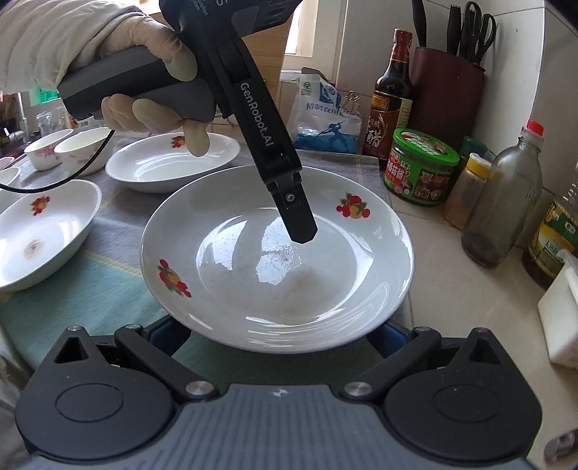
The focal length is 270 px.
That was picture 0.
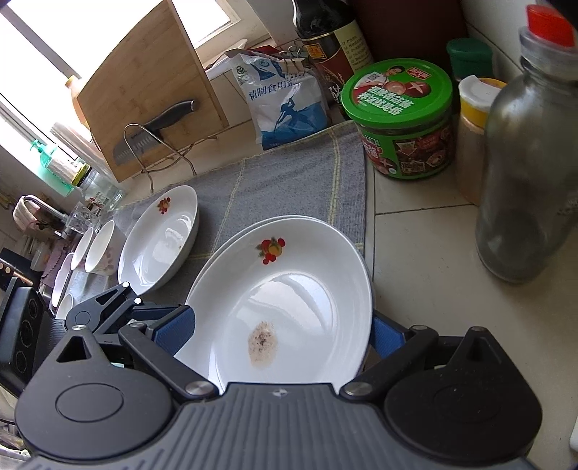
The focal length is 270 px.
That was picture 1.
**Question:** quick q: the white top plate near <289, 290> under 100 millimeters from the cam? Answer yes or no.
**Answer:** No

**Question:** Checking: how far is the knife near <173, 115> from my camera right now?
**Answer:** About 352 millimeters.

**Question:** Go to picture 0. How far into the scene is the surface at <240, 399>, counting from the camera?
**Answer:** 52 millimeters.

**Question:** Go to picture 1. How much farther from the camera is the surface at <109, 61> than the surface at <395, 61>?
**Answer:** My estimate is 138 millimeters.

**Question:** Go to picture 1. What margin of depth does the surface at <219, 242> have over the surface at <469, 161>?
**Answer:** Around 157 millimeters, I think.

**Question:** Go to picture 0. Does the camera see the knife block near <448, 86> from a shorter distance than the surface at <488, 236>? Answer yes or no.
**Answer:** No

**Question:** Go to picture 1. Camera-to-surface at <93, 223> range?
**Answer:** Estimated at 610 millimeters.

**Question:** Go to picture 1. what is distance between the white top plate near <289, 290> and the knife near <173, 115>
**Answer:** They're about 333 millimeters apart.

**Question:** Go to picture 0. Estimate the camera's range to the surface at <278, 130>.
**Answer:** I'd estimate 114 millimeters.

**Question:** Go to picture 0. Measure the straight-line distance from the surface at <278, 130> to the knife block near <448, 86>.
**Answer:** 370 millimeters

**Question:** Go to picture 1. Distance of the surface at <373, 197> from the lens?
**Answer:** 233 millimeters from the camera.

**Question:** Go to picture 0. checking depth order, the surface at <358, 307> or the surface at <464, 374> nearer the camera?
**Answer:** The closer one is the surface at <464, 374>.

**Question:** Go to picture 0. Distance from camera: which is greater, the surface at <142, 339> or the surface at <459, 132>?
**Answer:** Looks like the surface at <459, 132>.

